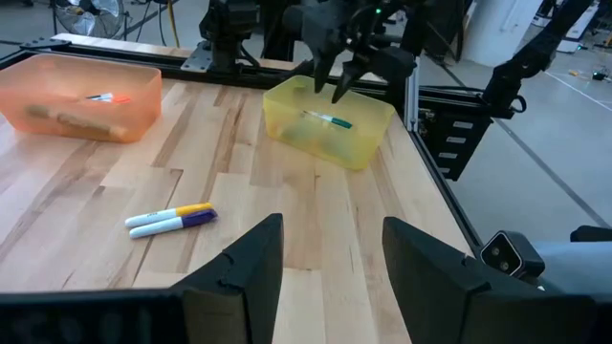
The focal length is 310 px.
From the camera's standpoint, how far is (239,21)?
0.551 meters

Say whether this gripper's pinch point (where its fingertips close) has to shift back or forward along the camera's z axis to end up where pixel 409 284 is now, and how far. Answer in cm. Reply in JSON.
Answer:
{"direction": "back", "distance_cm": 2.5}

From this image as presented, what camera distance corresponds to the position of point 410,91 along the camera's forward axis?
0.612 m

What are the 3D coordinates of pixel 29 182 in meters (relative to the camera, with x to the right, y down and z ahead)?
(-0.322, 0.009, 0.352)

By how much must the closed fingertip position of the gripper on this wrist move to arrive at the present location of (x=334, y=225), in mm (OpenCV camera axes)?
(20, 42, 262)

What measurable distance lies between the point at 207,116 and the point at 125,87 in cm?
13.3

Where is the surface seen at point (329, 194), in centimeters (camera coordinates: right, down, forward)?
(2.8, 2.6, 41.5)

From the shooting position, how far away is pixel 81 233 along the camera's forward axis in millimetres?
311

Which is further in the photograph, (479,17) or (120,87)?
(479,17)

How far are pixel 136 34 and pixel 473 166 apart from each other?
3.409m

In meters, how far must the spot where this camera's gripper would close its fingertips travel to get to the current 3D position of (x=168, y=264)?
0.249

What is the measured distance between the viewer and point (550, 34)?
1.946ft

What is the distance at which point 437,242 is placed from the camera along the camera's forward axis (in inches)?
3.31

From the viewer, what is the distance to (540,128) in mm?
2989

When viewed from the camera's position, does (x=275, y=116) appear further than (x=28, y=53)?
No

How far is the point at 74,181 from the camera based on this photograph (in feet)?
1.199

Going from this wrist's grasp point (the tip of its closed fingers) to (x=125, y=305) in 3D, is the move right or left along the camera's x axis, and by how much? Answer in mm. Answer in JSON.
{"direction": "left", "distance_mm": 31}

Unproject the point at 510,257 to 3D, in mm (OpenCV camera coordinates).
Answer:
(207, 85, 315)

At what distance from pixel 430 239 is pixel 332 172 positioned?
369mm

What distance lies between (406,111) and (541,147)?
9.105ft

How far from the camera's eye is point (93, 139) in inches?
16.91

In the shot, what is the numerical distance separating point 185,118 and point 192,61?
0.632 feet

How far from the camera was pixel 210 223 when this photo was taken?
1.138 ft

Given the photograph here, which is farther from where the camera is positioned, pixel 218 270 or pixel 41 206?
pixel 41 206

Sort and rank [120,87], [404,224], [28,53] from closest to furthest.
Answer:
1. [404,224]
2. [120,87]
3. [28,53]

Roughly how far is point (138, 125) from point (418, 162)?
0.431m

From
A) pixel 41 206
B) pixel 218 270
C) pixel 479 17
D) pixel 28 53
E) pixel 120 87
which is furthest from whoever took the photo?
pixel 479 17
